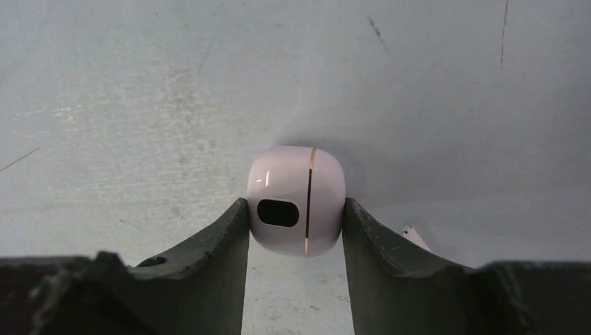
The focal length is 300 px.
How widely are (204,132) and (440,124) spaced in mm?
112

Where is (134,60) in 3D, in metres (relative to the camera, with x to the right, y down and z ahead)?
(-0.079, -0.052, 0.144)

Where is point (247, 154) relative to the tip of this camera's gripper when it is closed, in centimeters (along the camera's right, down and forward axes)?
(-2.5, -2.5, 0.1)

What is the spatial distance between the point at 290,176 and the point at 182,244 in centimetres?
5.2

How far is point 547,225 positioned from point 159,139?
0.195 meters

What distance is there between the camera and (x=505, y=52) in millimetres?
121

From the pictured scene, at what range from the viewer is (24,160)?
0.171 meters

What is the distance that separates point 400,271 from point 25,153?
0.209 m

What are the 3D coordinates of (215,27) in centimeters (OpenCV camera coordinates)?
(-3.7, -6.3, 13.4)

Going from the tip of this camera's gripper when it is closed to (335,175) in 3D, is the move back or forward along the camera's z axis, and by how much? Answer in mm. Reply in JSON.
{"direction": "back", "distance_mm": 19}

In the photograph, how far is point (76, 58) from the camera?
147 millimetres

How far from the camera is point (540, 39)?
0.118m

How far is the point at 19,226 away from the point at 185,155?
130 mm

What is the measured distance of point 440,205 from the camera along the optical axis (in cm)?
14.5

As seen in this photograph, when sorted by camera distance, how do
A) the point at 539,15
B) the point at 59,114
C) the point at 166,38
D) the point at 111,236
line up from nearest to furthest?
the point at 539,15 < the point at 166,38 < the point at 59,114 < the point at 111,236

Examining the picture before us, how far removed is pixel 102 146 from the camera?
16.1 centimetres

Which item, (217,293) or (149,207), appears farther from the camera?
(149,207)

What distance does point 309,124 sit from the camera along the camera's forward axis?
14.1 cm

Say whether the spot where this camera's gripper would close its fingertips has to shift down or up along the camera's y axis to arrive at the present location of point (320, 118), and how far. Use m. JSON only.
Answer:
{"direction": "up", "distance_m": 0.041}

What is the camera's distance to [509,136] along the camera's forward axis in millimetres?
131

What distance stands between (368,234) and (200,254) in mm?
50

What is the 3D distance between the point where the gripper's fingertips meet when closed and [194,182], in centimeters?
5.6

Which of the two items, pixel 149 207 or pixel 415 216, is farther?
pixel 149 207

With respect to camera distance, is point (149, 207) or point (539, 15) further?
point (149, 207)

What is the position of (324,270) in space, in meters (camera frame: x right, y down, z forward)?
(0.015, 0.056, 0.165)

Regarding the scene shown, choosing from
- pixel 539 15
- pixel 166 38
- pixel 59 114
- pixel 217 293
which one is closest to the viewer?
pixel 217 293

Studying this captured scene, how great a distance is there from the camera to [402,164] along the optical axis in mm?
141
